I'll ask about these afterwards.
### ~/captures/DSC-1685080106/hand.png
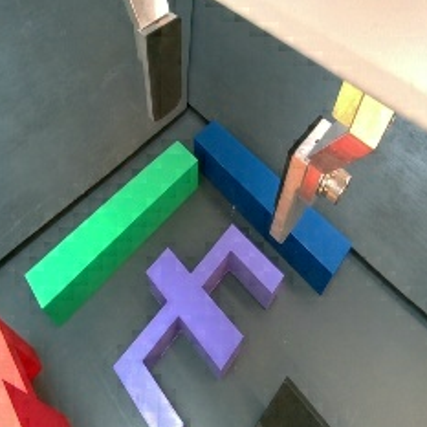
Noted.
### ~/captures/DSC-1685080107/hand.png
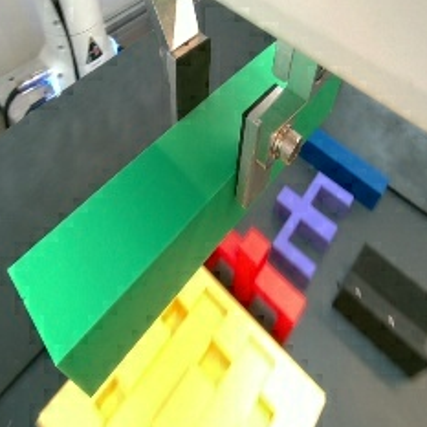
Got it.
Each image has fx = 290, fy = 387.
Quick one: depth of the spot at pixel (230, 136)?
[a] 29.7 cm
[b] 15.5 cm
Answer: [b]
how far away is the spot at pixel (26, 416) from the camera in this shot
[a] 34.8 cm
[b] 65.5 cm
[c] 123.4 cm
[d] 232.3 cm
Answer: [a]
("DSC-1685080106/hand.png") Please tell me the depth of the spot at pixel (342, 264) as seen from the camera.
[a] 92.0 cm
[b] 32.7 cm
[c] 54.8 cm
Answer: [b]
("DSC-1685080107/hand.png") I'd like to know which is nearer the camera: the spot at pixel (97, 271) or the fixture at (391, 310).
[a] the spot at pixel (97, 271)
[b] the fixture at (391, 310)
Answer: [a]
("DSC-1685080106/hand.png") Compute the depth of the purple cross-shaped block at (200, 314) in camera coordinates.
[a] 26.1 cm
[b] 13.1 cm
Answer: [a]
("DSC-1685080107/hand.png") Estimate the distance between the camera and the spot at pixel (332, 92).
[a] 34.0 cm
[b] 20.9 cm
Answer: [b]
